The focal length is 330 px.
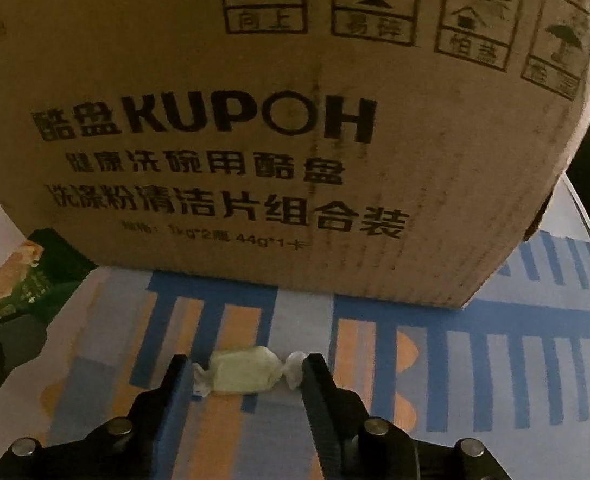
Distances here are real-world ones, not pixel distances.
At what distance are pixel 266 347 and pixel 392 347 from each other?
53 millimetres

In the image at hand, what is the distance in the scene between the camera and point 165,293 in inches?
5.70

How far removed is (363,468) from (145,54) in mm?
107

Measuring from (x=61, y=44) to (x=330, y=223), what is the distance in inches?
3.70

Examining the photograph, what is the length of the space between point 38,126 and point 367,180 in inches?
4.06

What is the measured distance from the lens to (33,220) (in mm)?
125

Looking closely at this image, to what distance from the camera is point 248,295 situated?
0.14 metres

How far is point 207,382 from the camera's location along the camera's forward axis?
0.12m

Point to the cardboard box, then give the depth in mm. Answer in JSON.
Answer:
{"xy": [242, 116], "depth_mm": 77}

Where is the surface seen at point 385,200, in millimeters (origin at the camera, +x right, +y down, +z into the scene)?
(26, -11, 93)

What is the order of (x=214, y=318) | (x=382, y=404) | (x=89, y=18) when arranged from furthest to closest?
1. (x=214, y=318)
2. (x=382, y=404)
3. (x=89, y=18)

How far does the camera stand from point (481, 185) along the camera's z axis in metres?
0.08

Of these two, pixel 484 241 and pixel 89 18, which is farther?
pixel 484 241

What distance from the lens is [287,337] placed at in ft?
0.44

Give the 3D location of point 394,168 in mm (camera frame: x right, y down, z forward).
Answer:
(26, -19, 83)

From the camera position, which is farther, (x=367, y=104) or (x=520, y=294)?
(x=520, y=294)

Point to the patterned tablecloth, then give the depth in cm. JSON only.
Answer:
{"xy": [242, 469], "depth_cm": 9.8}

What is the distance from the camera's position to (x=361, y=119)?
7.3cm

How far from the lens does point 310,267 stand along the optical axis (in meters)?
0.13
